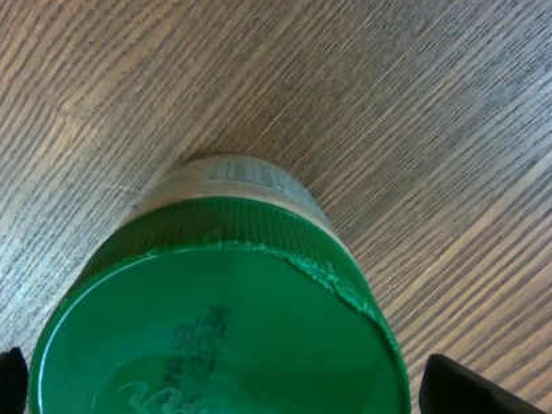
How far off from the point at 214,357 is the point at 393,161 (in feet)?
0.333

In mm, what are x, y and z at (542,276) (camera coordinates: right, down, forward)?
(94, 25, 165)

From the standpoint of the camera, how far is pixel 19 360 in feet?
0.284

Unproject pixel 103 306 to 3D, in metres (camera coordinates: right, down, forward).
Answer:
(-0.028, 0.016, 0.066)

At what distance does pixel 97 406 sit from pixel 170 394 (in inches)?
0.53

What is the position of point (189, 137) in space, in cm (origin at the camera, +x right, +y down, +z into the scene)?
(-2.9, -2.3, 14.2)

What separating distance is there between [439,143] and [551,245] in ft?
0.184

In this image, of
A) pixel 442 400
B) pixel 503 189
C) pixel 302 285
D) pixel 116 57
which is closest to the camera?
pixel 302 285

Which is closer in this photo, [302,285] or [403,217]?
[302,285]

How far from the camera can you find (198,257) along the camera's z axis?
0.213 feet

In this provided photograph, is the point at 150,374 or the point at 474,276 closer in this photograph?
the point at 150,374

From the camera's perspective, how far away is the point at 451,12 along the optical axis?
0.454ft

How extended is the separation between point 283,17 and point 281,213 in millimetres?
80

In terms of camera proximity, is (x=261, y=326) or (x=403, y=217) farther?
(x=403, y=217)

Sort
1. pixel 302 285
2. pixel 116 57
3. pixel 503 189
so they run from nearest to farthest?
pixel 302 285 → pixel 116 57 → pixel 503 189

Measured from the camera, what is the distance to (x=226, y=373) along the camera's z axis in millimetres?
71

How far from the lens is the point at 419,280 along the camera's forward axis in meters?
0.162

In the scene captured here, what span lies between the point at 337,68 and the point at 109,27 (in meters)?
0.073

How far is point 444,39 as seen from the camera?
14.0cm

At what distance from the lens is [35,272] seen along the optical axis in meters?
0.150

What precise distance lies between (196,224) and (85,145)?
0.292 feet

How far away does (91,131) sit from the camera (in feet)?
0.455

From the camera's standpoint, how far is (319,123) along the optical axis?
14.4 centimetres
